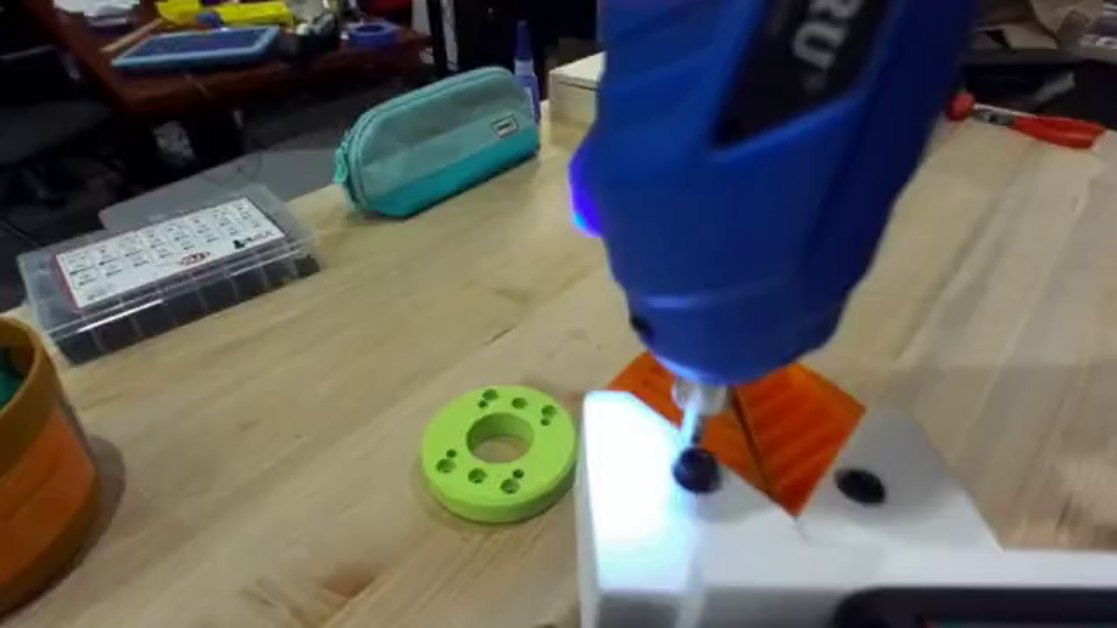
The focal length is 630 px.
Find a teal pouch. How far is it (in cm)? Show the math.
Pixel: (437, 135)
Edges: (411, 91), (459, 192)
Size in pixels = sqrt((459 - 411)^2 + (192 - 91)^2) = 112 px
Real size: about 10.4 cm
Distance = focal length * real size / size in pixels = 630 * 10.4 / 112 = 58.5 cm
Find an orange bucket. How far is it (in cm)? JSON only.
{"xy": [35, 480], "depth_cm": 29.1}
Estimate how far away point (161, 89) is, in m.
1.24
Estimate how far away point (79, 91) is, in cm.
230.1
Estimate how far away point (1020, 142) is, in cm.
72.7
